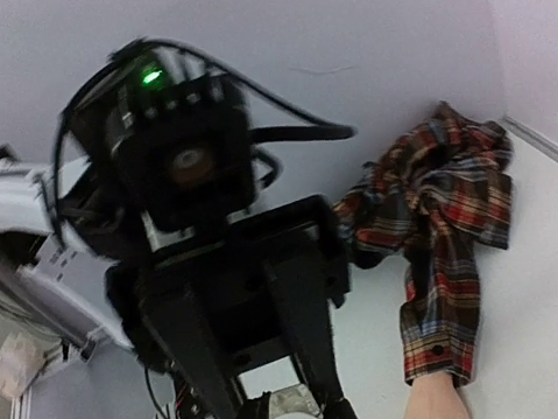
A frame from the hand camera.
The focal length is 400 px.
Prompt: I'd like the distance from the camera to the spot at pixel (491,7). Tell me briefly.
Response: From the viewpoint of this photo, the spot at pixel (491,7) is 62.2 cm away.

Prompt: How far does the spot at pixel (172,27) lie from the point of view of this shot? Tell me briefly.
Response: From where the picture was taken, the spot at pixel (172,27) is about 51.3 cm away.

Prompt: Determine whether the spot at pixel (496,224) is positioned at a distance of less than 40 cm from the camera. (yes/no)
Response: No.

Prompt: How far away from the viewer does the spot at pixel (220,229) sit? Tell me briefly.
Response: The range from the camera to the spot at pixel (220,229) is 16.1 cm.

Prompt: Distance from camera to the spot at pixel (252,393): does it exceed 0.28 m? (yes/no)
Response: Yes.

